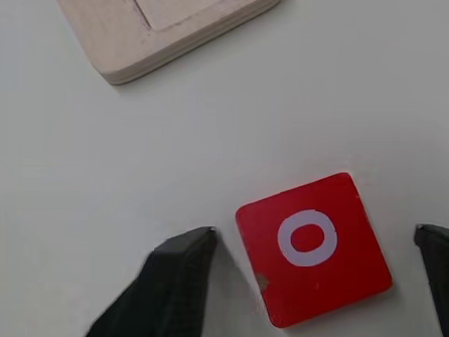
Input: Would the red block go between two walls 0.8 in apart?
Output: no
